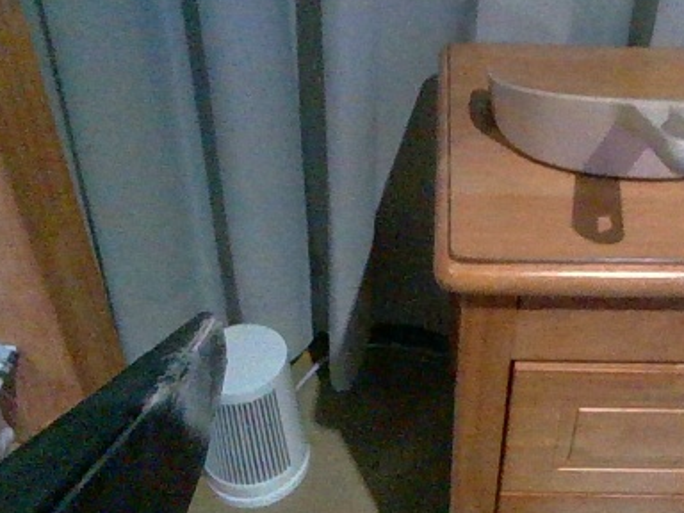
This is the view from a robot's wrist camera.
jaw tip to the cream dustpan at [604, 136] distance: 44 cm
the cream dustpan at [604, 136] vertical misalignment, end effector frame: down 15 cm
